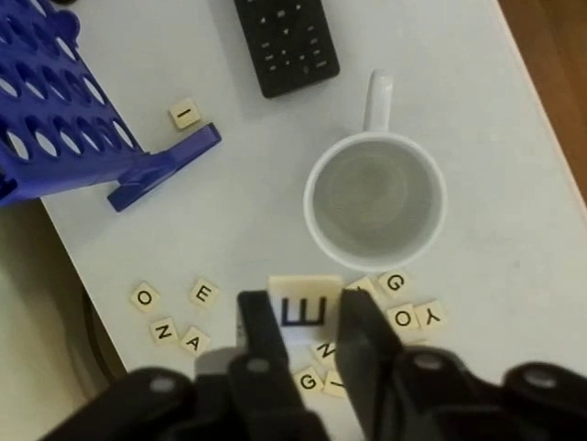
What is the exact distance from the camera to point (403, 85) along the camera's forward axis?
48.7cm

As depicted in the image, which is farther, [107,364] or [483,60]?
[107,364]

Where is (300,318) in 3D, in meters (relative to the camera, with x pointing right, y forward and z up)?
(0.002, 0.170, -0.025)

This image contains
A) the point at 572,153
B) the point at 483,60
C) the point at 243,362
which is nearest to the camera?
the point at 243,362

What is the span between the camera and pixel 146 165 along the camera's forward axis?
1.435 feet

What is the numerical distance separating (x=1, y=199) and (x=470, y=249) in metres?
0.338

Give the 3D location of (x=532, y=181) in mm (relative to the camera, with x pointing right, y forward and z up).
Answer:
(159, 490, 25)

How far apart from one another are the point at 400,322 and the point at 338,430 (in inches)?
3.93

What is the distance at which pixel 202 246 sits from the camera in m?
0.516

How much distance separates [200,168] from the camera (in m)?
0.509

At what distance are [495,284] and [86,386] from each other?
352 millimetres

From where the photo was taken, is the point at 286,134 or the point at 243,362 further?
the point at 286,134

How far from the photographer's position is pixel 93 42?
503mm

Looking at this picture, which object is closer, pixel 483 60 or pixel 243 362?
pixel 243 362

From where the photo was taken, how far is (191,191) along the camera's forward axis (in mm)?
512

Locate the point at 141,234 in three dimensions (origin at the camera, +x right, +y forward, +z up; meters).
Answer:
(-0.120, 0.519, -0.011)

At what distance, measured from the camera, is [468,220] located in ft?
1.629

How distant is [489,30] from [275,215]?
0.618 ft

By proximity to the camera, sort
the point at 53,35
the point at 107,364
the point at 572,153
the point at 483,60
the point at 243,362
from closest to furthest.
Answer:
the point at 243,362 < the point at 53,35 < the point at 483,60 < the point at 107,364 < the point at 572,153

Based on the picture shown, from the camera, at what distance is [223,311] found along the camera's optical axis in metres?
0.522

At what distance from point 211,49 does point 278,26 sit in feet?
0.188

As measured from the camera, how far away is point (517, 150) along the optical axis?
487 millimetres

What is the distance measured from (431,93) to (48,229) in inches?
14.26
